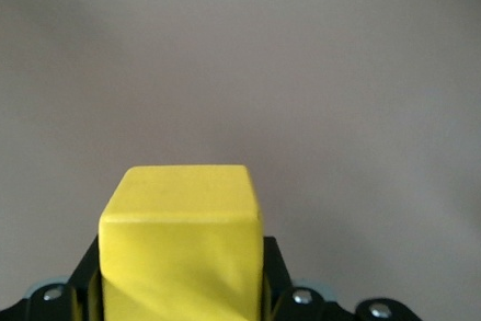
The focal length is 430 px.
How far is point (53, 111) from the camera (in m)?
0.469
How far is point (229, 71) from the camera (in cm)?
43.4
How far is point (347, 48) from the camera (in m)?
0.414
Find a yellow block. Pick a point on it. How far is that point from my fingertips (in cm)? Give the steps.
Where the fingertips would meet: at (189, 259), depth ~ 16.4 cm
Yellow block: at (179, 228), depth ~ 12.9 cm
Ahead = object depth - fingertip depth = 12.9 - 16.4 = -3.5 cm
Right of the fingertips ~ -0.1 cm
Down from the fingertips ~ -2.2 cm
Straight-line distance = sqrt(ahead**2 + right**2 + down**2) = sqrt((-3.5)**2 + (-0.1)**2 + (-2.2)**2) = 4.1 cm
